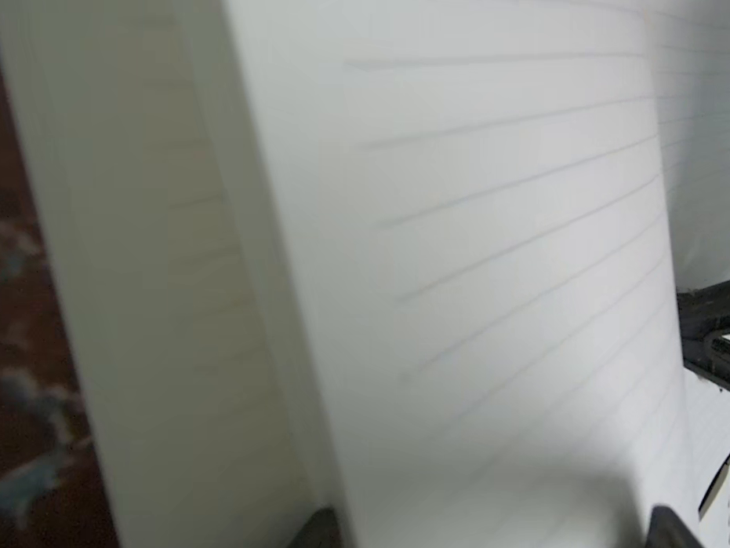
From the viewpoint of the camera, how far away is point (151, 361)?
0.285 feet

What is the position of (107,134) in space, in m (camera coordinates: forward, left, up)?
(0.080, 0.033, 0.018)

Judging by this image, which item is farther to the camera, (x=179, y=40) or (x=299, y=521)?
(x=299, y=521)

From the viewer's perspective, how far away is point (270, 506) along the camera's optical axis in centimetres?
10.0

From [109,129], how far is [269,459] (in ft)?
0.179

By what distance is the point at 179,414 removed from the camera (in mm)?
90

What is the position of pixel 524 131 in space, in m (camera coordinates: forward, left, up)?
(0.077, -0.025, 0.021)

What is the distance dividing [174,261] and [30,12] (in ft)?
0.110

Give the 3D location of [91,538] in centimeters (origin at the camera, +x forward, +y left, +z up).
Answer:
(8.5, 3.5, -3.3)

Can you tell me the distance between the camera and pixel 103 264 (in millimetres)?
82

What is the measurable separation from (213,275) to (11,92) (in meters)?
0.032

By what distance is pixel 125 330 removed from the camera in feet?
0.277

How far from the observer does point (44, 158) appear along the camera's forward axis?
0.077 m

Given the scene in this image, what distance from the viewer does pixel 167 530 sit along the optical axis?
0.298ft

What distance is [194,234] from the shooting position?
8.7 centimetres

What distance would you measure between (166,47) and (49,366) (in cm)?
4.2

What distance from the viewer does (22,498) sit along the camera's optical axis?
81mm

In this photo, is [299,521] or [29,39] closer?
[29,39]

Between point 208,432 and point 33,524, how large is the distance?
22mm
